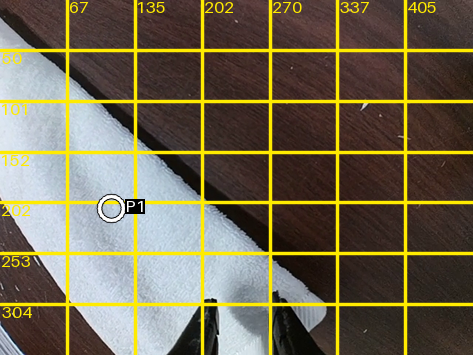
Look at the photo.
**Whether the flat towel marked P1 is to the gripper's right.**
No.

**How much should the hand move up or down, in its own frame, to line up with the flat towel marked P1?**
26 millimeters up.

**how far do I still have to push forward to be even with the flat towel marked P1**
36 millimeters.

